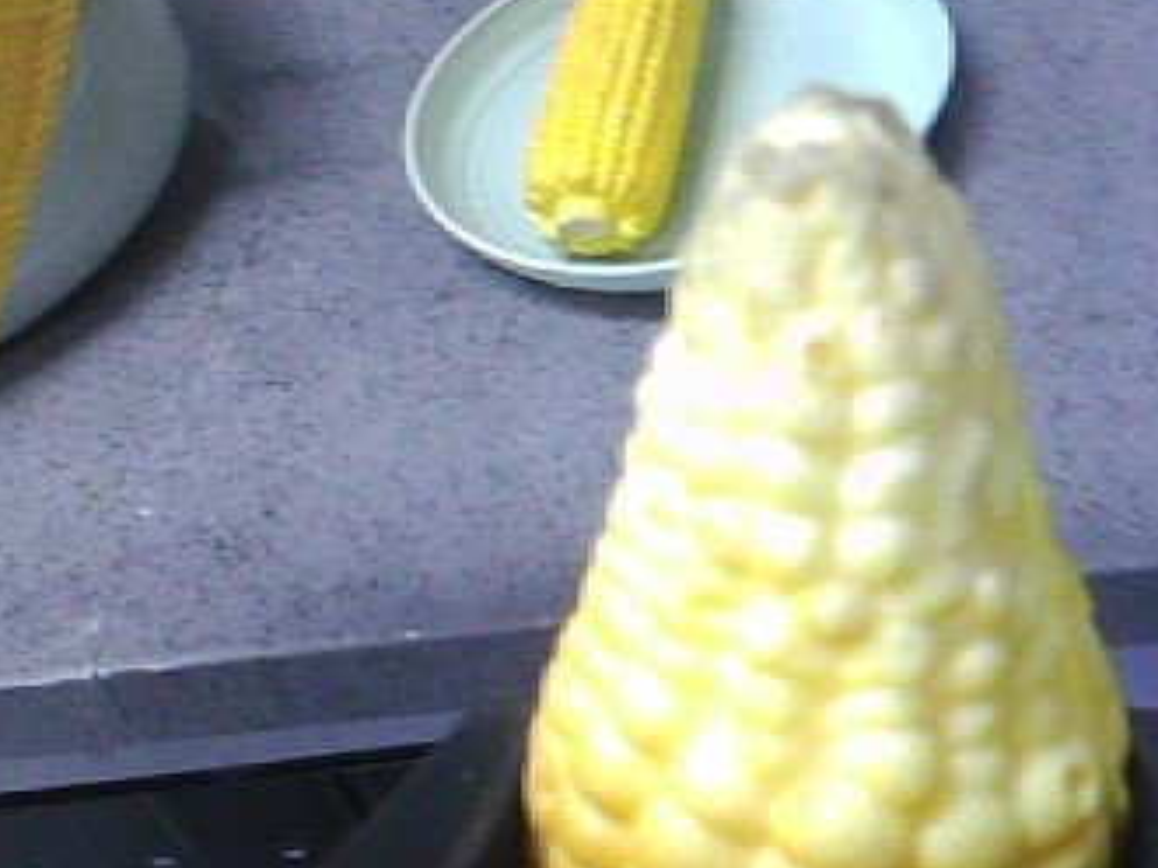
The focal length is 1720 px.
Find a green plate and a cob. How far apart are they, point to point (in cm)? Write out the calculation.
Green plate: pixel (813, 8), depth ≈ 66.6 cm
Cob: pixel (830, 743), depth ≈ 9.0 cm
Offset across the image ≈ 17.0 cm
Depth offset = 66.6 − 9.0 = 57.6 cm
Total distance = √(offset across the image² + depth offset²) = √(17.0² + 57.6²) = 60.1 cm
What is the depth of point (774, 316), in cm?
9.1
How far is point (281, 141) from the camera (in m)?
0.675
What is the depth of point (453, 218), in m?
0.599
